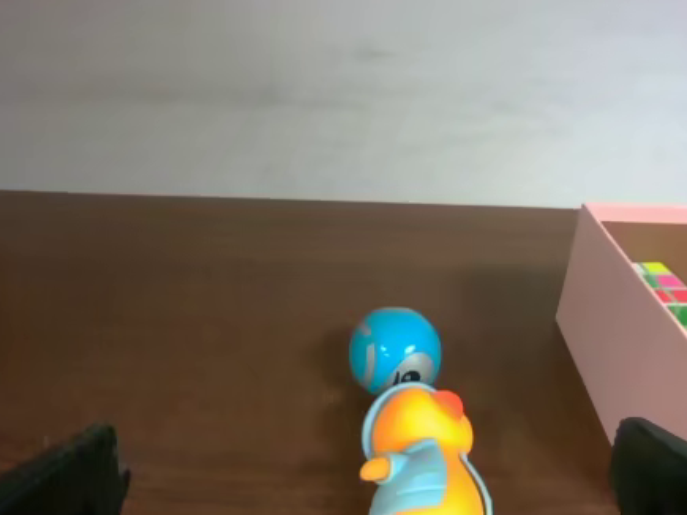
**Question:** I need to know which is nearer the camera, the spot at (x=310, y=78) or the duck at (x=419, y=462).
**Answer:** The duck at (x=419, y=462)

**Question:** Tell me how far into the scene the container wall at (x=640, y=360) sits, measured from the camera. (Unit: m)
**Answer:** 0.260 metres

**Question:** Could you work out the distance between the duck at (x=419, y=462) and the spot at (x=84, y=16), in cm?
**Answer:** 58.9 centimetres

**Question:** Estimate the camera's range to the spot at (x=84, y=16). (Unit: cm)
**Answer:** 57.8 centimetres

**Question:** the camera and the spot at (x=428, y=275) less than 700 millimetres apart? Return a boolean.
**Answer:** True

